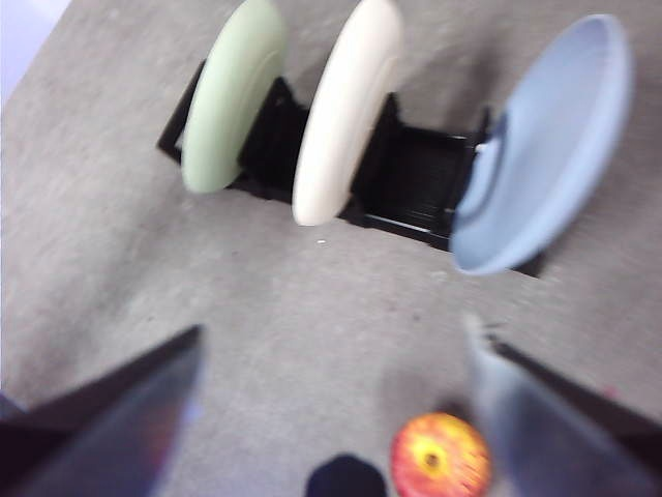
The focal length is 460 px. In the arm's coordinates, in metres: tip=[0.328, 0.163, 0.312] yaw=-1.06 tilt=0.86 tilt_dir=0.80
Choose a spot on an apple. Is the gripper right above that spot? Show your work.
Apple: at (440, 456)
Spot straight below the gripper: (444, 425)
Gap right in the picture: about 0.033 m
Gap up in the picture: about -0.032 m
Picture right, in the arm's axes = (cos(yaw), sin(yaw)) = (cos(-1.06), sin(-1.06)) = (0.489, -0.872)
Picture up, in the arm's axes = (-sin(yaw), cos(yaw)) = (0.872, 0.489)
Move = gap right * picture right + gap up * picture up = 0.033 * (0.489, -0.872) + (-0.032) * (0.872, 0.489) = (-0.012, -0.044) m
Target = tip + move = (0.328, 0.163) + (-0.012, -0.044) = (0.316, 0.119) m
Length of the move = sqrt((-0.012)^2 + (-0.044)^2) = 0.046 m
Lined up (within 0.02 m)? 0.046 >= 0.02, so no
